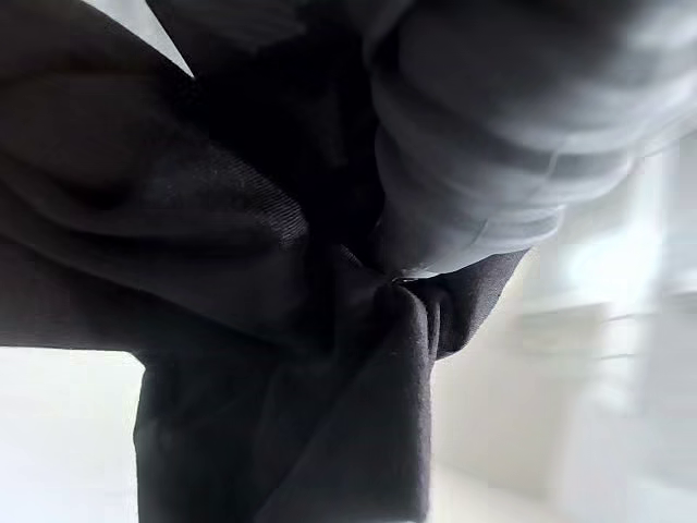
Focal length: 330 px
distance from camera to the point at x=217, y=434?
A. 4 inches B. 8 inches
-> A
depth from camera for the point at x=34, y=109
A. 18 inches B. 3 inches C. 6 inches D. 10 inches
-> B
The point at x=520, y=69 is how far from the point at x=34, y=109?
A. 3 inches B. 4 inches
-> B
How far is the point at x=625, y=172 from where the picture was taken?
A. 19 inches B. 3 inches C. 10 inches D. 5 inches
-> B
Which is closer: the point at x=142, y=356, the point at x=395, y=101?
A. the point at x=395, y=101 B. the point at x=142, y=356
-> A
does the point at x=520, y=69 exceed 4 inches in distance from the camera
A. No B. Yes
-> A
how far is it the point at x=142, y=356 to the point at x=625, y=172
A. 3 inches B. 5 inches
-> B
